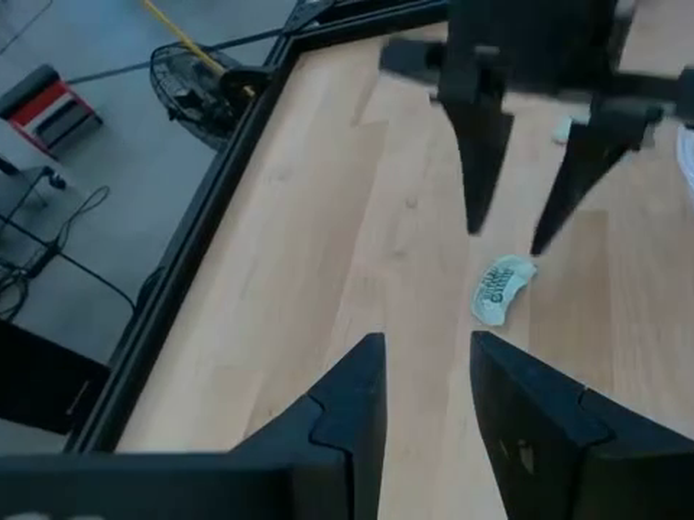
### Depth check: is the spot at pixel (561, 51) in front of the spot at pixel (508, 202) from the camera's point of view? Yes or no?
yes

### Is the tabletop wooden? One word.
Yes

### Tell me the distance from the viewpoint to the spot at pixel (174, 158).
237.7 cm

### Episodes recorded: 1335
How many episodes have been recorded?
1335 episodes have been recorded.

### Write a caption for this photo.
Robot grippers hover over a wooden table with a small pale green item on it.

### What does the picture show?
Two dark grippers face a small pale green item with dark printing on a light wooden table, with a fan and cables on the grey floor beyond.

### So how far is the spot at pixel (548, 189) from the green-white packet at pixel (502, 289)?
9.1 cm

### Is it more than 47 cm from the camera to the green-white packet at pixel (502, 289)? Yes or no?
no

